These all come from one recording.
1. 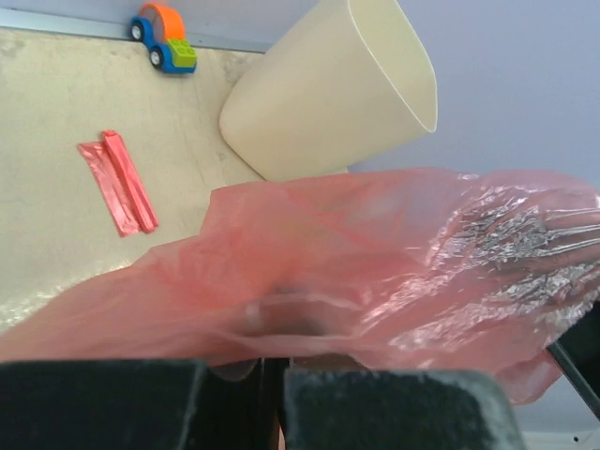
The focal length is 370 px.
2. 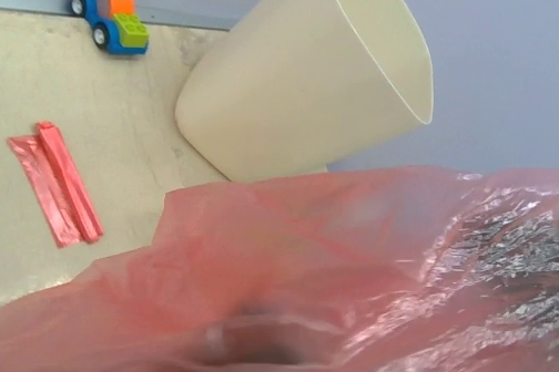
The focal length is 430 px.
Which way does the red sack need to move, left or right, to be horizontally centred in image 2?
Left

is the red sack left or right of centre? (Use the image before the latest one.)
Right

